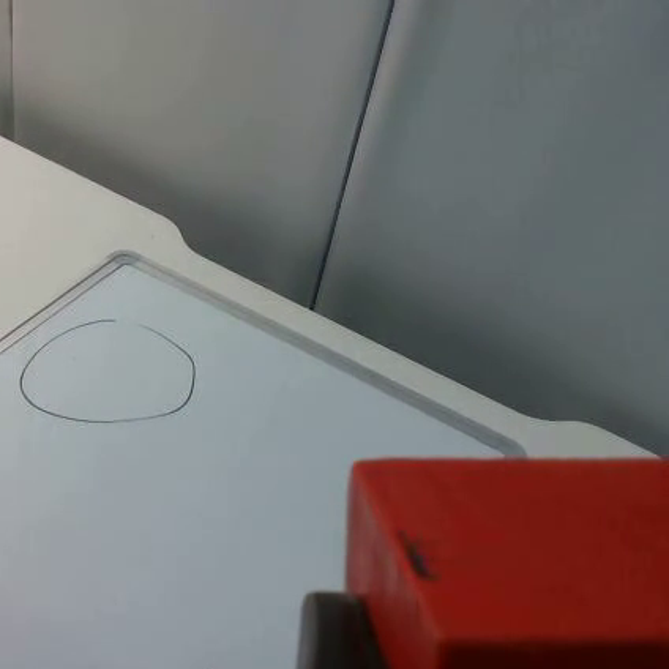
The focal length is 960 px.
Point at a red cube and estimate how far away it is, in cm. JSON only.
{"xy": [549, 606], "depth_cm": 8.3}
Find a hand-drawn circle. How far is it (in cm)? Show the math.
Position in the image: (106, 373)
Edges: (22, 370), (194, 370)
Size in pixels = 194 − 22 = 172 px
Physical size ≈ 13.4 cm
Distance from the camera = focal length × physical size ÷ size in pixels = 960 × 13.4 ÷ 172 = 74.8 cm
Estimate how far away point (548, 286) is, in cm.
78.6
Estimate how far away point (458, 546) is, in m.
0.09
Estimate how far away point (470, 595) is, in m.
0.09
